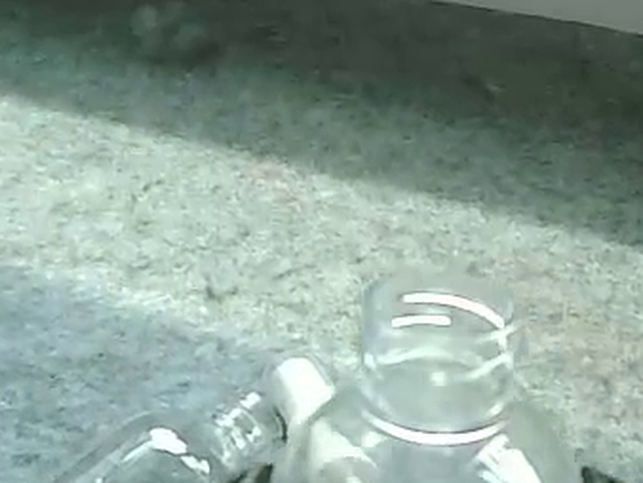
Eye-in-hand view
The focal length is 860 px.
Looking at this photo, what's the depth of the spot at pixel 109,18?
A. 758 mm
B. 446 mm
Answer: B. 446 mm
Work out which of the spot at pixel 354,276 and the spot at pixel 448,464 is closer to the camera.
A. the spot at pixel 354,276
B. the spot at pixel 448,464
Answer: B. the spot at pixel 448,464
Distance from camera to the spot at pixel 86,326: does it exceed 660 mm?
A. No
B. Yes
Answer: A. No
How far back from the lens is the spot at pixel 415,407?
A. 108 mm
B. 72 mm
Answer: A. 108 mm
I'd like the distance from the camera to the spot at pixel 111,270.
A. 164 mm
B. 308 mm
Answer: B. 308 mm
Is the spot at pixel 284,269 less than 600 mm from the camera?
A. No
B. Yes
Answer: B. Yes
